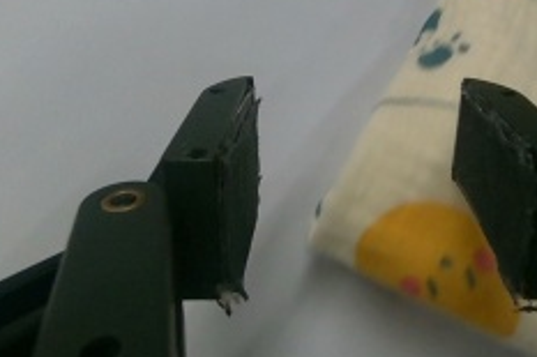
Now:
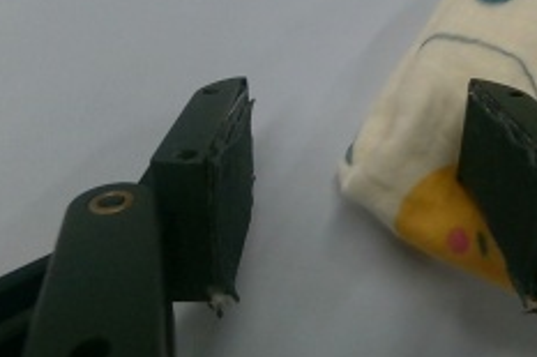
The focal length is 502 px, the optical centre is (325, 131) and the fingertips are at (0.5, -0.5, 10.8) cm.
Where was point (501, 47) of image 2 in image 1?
[439, 103]
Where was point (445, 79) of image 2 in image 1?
[394, 136]
